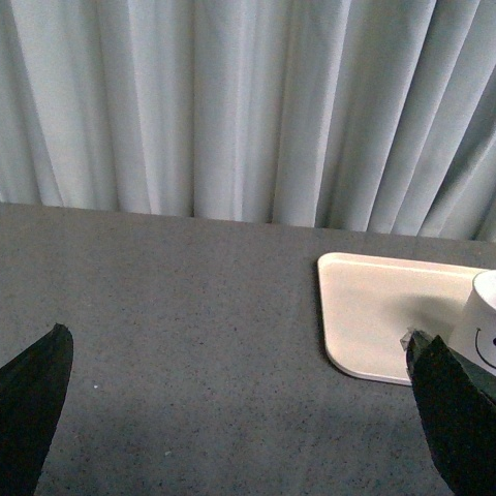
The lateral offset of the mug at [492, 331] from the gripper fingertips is twenty-five centimetres to the right.
